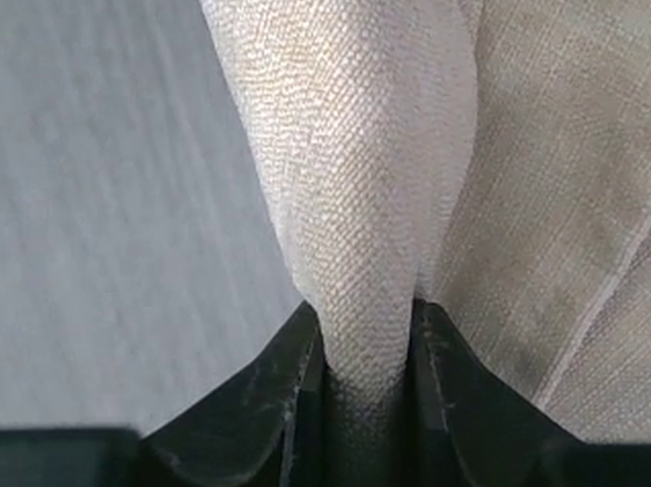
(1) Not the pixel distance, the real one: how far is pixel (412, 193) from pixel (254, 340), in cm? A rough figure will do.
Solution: 6 cm
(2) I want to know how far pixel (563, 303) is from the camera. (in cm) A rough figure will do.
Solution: 14 cm
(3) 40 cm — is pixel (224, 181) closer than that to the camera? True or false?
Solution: true
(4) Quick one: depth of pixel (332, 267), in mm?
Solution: 109 mm
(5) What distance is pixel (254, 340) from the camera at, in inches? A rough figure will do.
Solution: 7 in
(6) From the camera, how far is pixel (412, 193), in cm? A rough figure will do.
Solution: 11 cm
